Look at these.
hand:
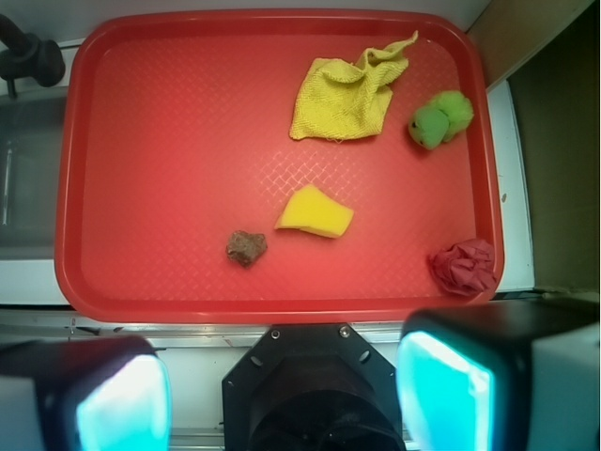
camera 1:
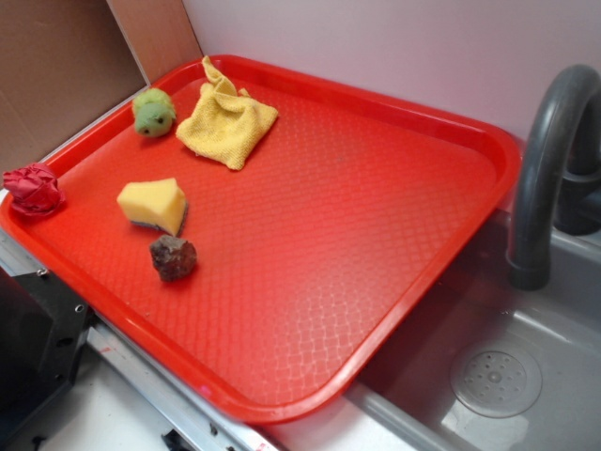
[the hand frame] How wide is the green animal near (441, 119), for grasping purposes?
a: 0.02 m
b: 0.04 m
b: 0.04 m
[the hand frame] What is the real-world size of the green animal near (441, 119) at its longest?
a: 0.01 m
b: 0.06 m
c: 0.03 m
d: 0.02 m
b: 0.06 m
